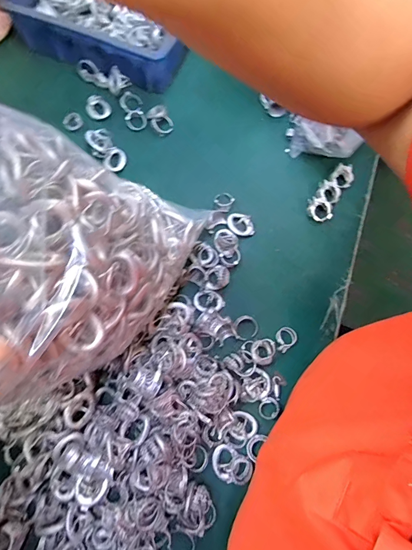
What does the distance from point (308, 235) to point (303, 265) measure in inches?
1.71

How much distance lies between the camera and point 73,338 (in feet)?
0.771

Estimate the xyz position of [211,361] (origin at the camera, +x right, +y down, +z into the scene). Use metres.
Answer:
(0.006, 0.096, 0.380)

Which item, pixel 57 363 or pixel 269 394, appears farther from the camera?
pixel 269 394

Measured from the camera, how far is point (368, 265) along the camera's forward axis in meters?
1.023

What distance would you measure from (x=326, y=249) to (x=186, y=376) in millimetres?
237

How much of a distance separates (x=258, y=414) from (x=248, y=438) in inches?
1.11

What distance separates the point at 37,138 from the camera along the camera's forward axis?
220 millimetres

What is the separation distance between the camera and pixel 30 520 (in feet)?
1.135

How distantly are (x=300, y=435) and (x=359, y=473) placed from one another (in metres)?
0.060

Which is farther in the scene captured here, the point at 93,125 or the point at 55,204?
the point at 93,125

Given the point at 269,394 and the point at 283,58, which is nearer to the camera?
the point at 283,58

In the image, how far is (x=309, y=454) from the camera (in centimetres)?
23.7

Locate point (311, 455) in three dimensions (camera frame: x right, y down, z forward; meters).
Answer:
(0.073, 0.124, 0.236)

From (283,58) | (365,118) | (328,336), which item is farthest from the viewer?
(328,336)

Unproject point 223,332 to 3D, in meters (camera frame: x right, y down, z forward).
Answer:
(0.021, 0.068, 0.402)

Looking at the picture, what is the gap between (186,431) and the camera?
350mm

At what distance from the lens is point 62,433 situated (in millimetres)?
330

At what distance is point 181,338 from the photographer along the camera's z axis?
37.6 cm

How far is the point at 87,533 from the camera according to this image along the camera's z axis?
340 millimetres

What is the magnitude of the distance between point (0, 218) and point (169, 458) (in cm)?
27.3

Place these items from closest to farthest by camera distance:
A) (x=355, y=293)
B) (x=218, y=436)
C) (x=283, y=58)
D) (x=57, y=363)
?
(x=283, y=58), (x=57, y=363), (x=218, y=436), (x=355, y=293)

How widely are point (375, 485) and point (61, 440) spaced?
27.8 cm
